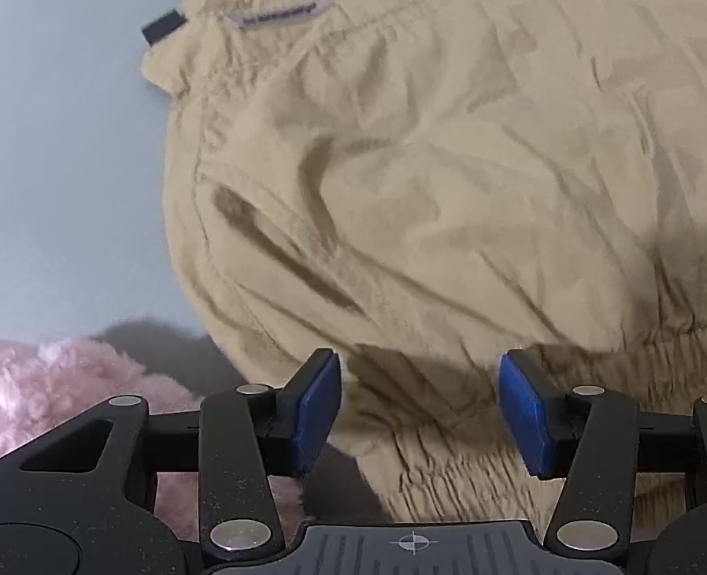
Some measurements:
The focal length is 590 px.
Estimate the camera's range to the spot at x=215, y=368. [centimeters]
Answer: roughly 22.7 centimeters
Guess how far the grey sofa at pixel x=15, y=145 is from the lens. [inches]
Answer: roughly 12.8 inches
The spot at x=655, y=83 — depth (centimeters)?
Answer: roughly 25.3 centimeters
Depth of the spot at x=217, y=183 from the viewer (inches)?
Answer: roughly 8.7 inches
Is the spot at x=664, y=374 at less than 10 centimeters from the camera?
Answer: no
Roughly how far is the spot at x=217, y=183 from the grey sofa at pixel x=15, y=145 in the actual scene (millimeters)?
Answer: roughly 201 millimeters
